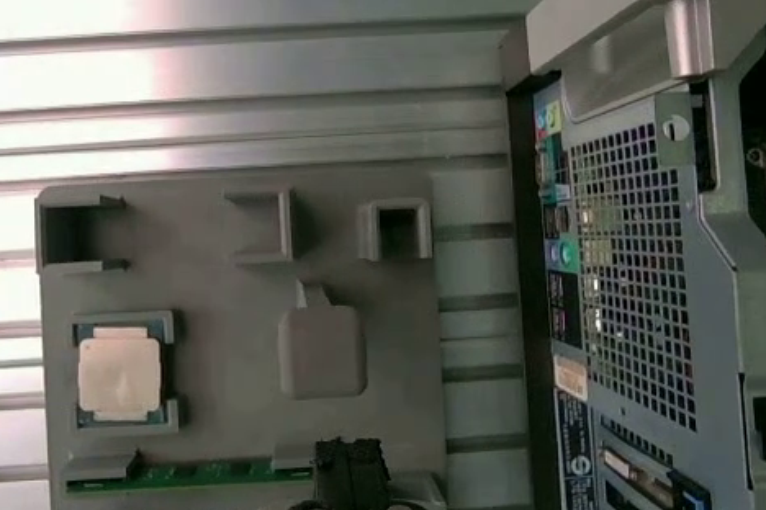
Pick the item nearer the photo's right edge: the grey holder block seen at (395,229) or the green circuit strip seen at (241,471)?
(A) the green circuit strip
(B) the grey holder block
(B) the grey holder block
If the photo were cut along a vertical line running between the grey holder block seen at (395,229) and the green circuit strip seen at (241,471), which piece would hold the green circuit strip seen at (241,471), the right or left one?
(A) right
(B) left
(B) left
